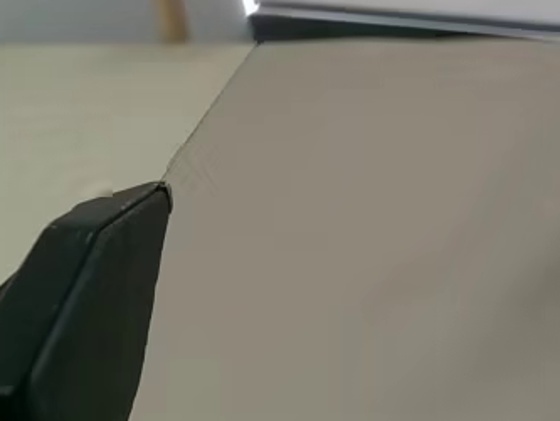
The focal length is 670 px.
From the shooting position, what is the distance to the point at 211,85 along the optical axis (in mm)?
734

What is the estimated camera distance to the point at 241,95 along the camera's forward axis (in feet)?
2.302

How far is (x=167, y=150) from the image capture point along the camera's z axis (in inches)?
24.46

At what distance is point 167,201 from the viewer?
105 mm
